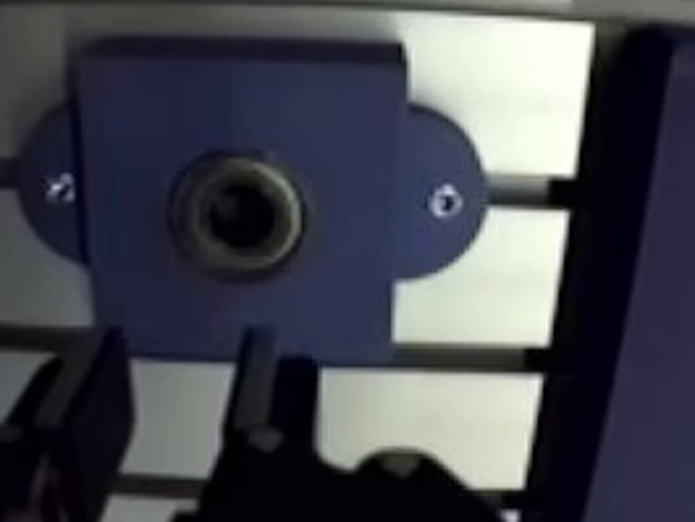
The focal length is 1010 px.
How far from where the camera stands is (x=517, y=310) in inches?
10.62

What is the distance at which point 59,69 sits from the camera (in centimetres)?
24.4

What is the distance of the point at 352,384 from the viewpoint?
28.1 cm

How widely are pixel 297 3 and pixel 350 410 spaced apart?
0.378 feet

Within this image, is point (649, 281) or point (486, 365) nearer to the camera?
point (649, 281)

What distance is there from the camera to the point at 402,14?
9.34 inches

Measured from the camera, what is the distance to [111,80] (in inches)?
8.69

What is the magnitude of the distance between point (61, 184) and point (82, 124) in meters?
0.018

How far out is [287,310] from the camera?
24.3 centimetres

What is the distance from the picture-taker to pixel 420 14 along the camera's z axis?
237 millimetres

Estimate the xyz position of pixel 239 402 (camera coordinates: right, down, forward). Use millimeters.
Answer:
(-16, 21, 148)

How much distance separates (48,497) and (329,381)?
15.1 centimetres

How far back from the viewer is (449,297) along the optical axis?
0.269m

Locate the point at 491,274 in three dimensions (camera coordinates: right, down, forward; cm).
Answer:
(3.8, 0.3, 26.5)

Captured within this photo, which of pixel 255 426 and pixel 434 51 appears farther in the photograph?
pixel 434 51

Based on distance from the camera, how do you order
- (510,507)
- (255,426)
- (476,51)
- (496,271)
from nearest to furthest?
(255,426) → (476,51) → (496,271) → (510,507)

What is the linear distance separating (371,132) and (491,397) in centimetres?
9.5

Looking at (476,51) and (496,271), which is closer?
(476,51)

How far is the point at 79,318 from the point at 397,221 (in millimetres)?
98

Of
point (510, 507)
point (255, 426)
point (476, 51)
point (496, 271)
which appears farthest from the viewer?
point (510, 507)

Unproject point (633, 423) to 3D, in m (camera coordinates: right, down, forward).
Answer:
(0.082, 0.047, 0.278)

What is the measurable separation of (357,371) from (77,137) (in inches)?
3.96

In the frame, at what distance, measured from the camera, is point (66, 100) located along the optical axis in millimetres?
245
